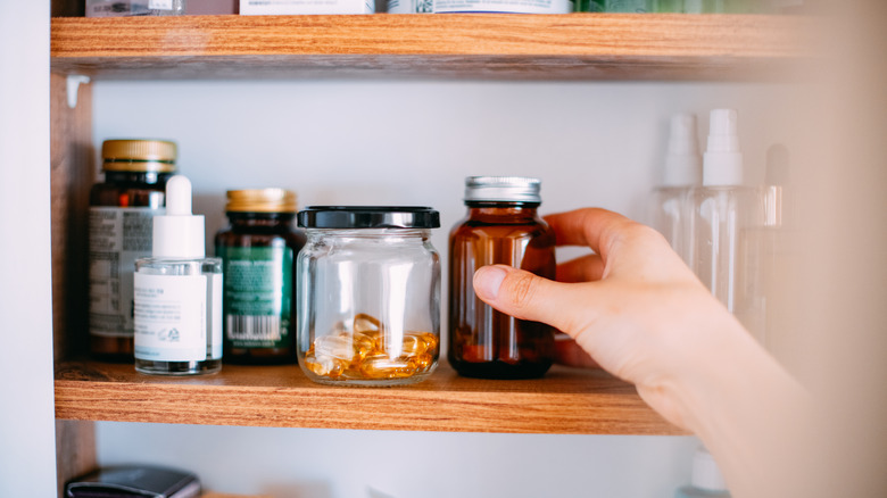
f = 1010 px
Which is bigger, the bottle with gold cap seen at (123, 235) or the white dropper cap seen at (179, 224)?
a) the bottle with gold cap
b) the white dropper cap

a

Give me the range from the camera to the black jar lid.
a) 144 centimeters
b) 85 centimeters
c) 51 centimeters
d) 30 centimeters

c

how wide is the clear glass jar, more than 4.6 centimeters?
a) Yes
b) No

a

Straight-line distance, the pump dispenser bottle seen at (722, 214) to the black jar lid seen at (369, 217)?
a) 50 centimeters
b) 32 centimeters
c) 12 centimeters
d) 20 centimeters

d

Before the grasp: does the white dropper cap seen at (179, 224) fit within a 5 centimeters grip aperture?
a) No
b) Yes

b

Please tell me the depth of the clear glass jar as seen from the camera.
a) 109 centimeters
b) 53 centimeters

b

